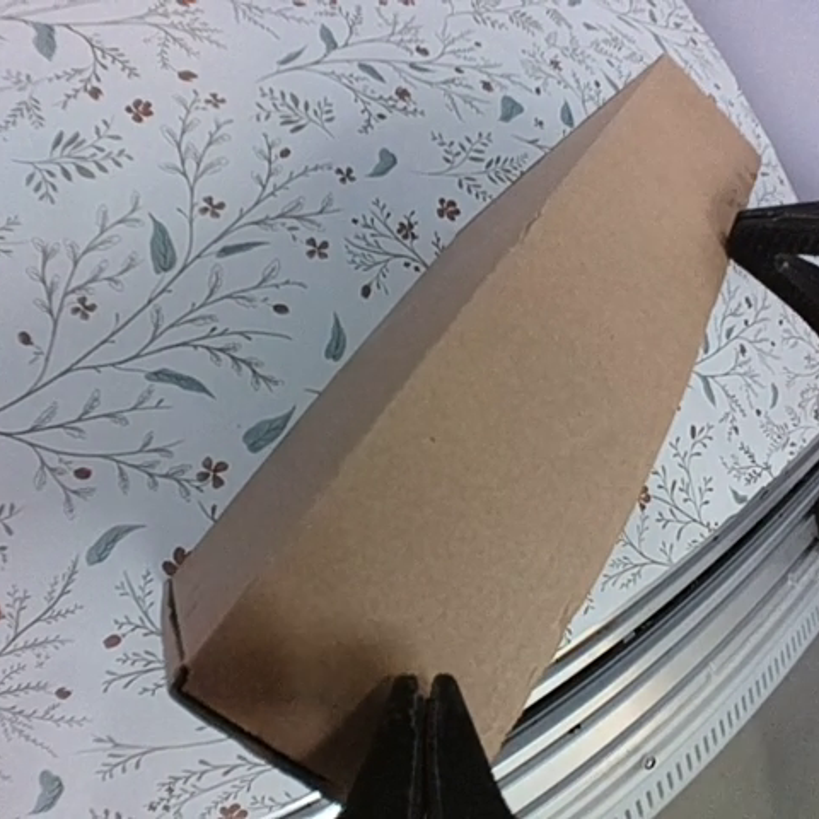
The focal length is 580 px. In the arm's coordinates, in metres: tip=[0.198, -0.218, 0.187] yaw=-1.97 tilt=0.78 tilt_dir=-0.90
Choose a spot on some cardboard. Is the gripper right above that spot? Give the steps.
Cardboard: pixel (425, 529)
Spot straight below the gripper: (253, 596)
Offset right in the image ≈ 0.002 m
Offset up in the image ≈ 0.031 m
Image right, in the arm's axes = (cos(yaw), sin(yaw)) = (cos(-1.97), sin(-1.97)) = (-0.389, -0.921)
Image up, in the arm's axes = (-sin(yaw), cos(yaw)) = (0.921, -0.389)
Move = offset right × image right + offset up × image up = 0.002 × (-0.389, -0.921) + 0.031 × (0.921, -0.389) = (0.028, -0.014) m
Target = tip + move = (0.198, -0.218) + (0.028, -0.014) = (0.226, -0.232) m
Length of the move = √(0.028² + (-0.014)²) = 0.031 m
Lined up (within 0.02 m)? 0.031 ≥ 0.02, so no
